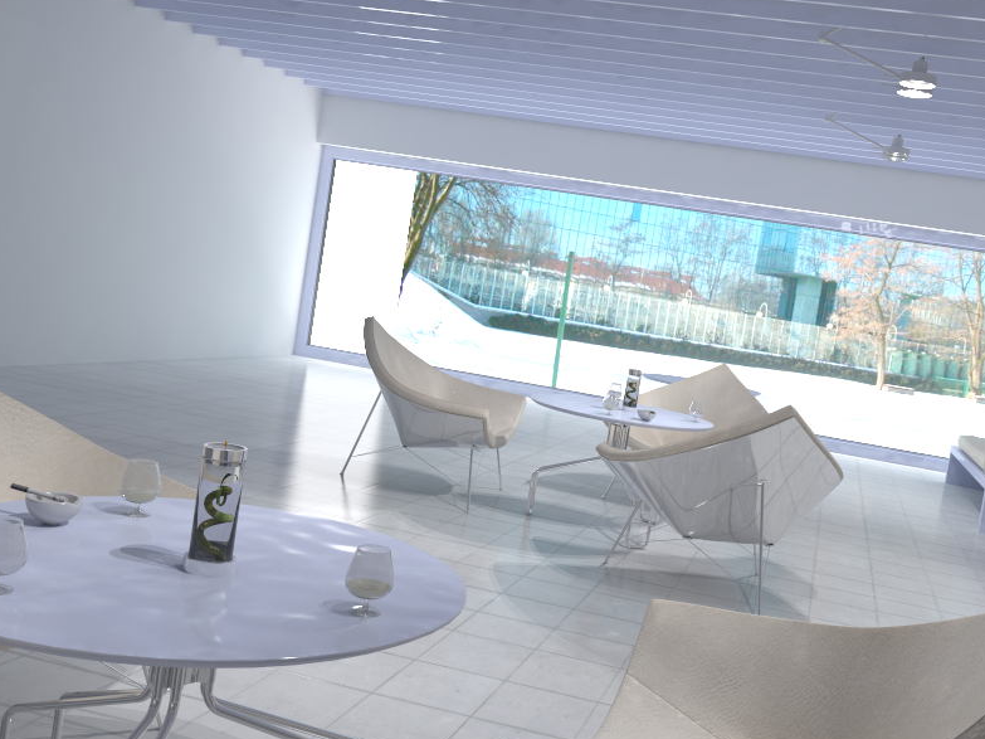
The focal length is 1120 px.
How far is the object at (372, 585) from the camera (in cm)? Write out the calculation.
Opposite edges: (369, 544), (369, 616)
Real span ≈ 10.2 cm
Span in the image = 616 - 544 = 72 px
Distance from the camera = focal length * real span / span in the image = 1120 * 10.2 / 72 = 158.7 cm
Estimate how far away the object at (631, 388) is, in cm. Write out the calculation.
Opposite edges: (635, 368), (629, 407)
Real span ≈ 17.4 cm
Span in the image = sqrt((635 - 629)^2 + (407 - 368)^2) = 39 px
Distance from the camera = focal length * real span / span in the image = 1120 * 17.4 / 39 = 499.7 cm
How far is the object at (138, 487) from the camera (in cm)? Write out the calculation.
Opposite edges: (140, 459), (140, 517)
Real span ≈ 9.8 cm
Span in the image = 517 - 459 = 58 px
Distance from the camera = focal length * real span / span in the image = 1120 * 9.8 / 58 = 189.2 cm
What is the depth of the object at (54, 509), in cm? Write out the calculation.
Opposite edges: (25, 505), (82, 505)
Real span ≈ 9.0 cm
Span in the image = 82 - 25 = 57 px
Distance from the camera = focal length * real span / span in the image = 1120 * 9.0 / 57 = 176.8 cm
